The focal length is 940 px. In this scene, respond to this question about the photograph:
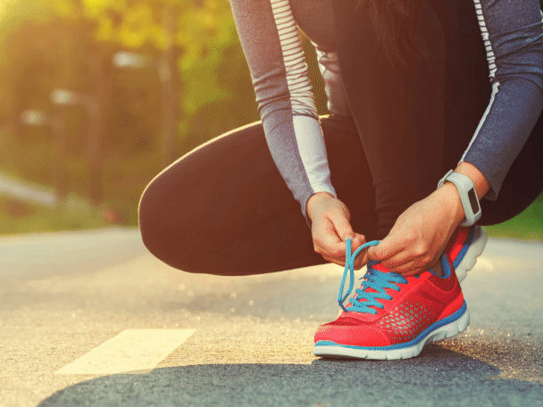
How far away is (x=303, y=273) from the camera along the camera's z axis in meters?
5.36

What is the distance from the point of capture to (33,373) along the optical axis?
84.6 inches

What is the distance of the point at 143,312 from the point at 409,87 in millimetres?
1503

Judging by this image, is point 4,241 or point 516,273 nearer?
point 516,273

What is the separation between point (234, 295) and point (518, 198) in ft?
5.63

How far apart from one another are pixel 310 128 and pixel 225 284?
88.6 inches

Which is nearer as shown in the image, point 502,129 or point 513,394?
point 513,394

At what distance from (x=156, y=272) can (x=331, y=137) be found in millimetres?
2964

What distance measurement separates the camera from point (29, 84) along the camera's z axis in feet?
187

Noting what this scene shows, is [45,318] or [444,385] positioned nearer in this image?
[444,385]

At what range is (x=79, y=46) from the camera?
45.9 meters

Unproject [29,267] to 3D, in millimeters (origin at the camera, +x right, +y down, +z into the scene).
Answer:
(-1565, 414, 6052)

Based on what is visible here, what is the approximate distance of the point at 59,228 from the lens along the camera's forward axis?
24.1 m

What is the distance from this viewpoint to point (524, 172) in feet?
8.73

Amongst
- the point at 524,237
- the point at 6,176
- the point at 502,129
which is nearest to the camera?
the point at 502,129

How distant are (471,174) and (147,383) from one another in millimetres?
927

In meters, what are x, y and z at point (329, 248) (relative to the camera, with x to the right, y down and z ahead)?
(0.14, 0.11, 2.34)

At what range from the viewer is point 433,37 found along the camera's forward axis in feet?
8.06

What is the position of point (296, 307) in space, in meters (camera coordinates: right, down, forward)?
(0.10, 0.40, 3.66)

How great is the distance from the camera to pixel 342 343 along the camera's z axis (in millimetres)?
2243

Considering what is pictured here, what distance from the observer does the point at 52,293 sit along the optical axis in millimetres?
4263

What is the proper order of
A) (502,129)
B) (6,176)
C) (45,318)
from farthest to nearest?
(6,176)
(45,318)
(502,129)

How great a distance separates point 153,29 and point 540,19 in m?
28.6
